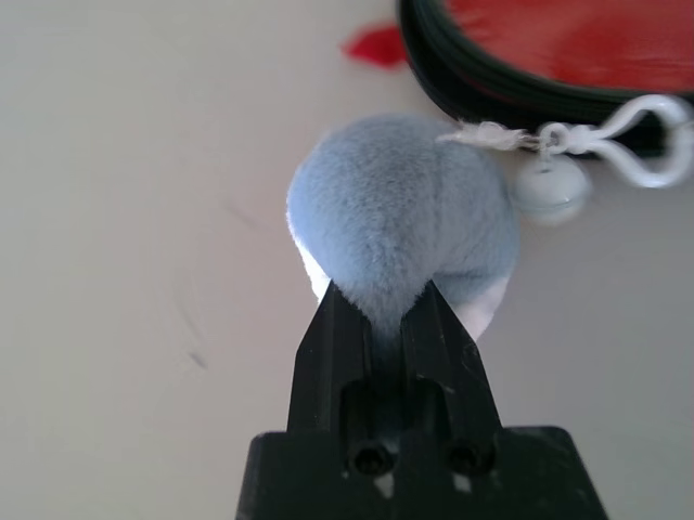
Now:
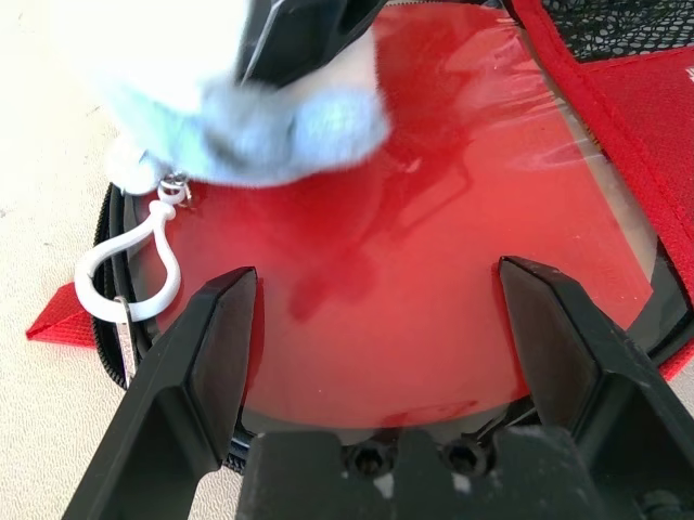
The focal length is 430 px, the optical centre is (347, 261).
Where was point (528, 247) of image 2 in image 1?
out of view
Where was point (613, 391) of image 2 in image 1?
on the gripper
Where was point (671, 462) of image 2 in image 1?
on the gripper
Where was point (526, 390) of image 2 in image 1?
out of view
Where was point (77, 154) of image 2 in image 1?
out of view
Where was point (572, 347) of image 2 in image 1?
on the gripper
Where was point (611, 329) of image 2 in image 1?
on the gripper
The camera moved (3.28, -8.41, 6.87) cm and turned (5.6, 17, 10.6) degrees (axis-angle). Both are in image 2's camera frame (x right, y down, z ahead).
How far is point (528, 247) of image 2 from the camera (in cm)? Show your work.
Same point in image 1: out of view, so can't triangulate
Depth ≈ 13.6 cm
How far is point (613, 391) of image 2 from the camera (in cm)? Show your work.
Same point in image 1: it moves with the camera, so can't triangulate
Depth ≈ 7.4 cm
